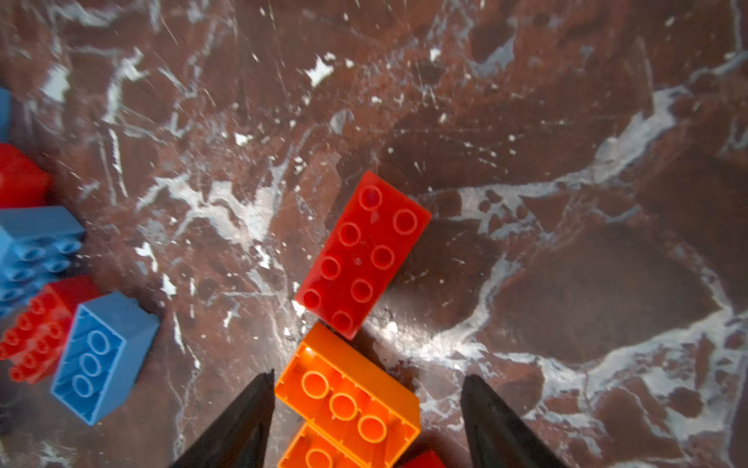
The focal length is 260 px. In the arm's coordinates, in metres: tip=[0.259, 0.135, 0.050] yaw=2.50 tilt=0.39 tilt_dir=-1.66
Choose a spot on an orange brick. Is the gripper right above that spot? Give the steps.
Orange brick: pixel (354, 403)
Spot straight below the gripper: (378, 328)
Gap right in the picture ≈ -0.008 m
Gap up in the picture ≈ -0.025 m
Picture right, in the arm's axes = (cos(yaw), sin(yaw)) = (cos(2.50), sin(2.50)) = (-0.801, 0.598)
Picture up, in the arm's axes = (-sin(yaw), cos(yaw)) = (-0.598, -0.801)
Move = gap right × picture right + gap up × picture up = -0.008 × (-0.801, 0.598) + (-0.025) × (-0.598, -0.801) = (0.021, 0.015) m
Target = tip + move = (0.259, 0.135) + (0.021, 0.015) = (0.280, 0.150) m
Length of the move = √(0.021² + 0.015²) = 0.026 m
Lined up (within 0.02 m)? 0.026 ≥ 0.02, so no
